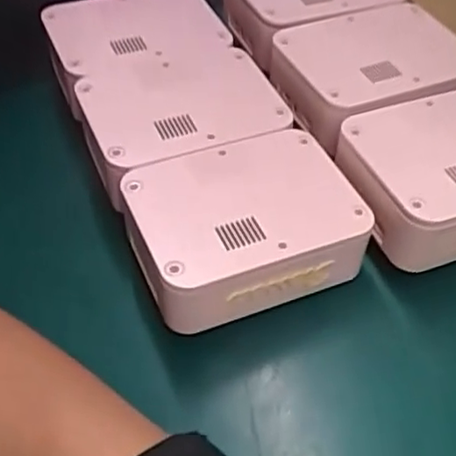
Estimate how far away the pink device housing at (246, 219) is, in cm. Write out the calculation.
Edges: (138, 264), (357, 192)
Actual size: about 13.7 cm
Size in the image = sqrt((357 - 138)^2 + (264 - 192)^2) = 231 px
Focal length: about 660 px
Depth = focal length * actual size / size in the image = 660 * 13.7 / 231 = 39.1 cm
